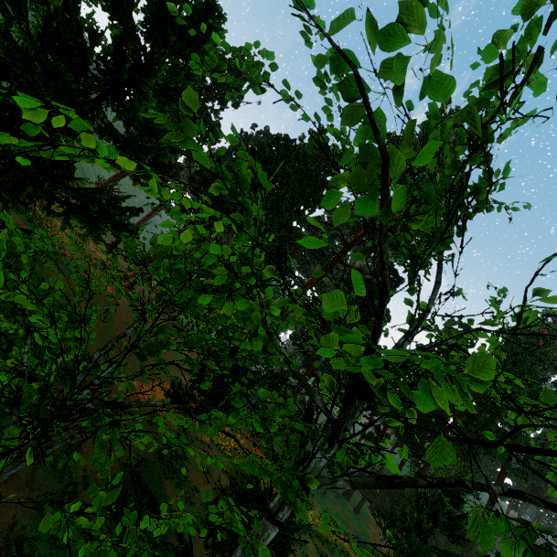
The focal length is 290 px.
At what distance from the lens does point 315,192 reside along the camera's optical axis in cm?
4240

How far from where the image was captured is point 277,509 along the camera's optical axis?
465cm

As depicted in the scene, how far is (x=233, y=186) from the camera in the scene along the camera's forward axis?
4573mm

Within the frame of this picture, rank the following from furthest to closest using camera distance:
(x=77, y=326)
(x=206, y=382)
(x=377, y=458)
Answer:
(x=377, y=458), (x=77, y=326), (x=206, y=382)

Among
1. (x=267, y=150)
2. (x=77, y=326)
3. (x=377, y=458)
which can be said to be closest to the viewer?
(x=77, y=326)

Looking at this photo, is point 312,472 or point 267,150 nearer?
point 312,472

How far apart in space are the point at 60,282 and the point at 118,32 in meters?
6.20

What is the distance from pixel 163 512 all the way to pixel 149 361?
22.7 metres

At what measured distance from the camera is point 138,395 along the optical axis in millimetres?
19575

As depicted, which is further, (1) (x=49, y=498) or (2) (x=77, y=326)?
(1) (x=49, y=498)

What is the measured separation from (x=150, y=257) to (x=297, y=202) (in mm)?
39620

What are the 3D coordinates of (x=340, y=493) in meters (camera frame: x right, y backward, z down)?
(9.64, -45.50, 33.32)

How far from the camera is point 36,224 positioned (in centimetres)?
1811

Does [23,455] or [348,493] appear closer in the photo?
[23,455]

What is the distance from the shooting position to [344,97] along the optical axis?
330cm

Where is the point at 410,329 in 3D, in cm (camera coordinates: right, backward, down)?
(259, -578, 100)

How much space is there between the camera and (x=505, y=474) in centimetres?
5065

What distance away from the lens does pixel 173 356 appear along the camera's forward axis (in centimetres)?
2925

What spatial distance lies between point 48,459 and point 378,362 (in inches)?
168

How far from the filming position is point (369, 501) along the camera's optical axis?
58.9 m

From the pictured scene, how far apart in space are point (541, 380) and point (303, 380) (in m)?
69.7

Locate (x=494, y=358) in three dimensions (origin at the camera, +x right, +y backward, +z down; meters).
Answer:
(2.24, -3.05, 0.83)

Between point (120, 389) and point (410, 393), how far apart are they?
19.8 ft
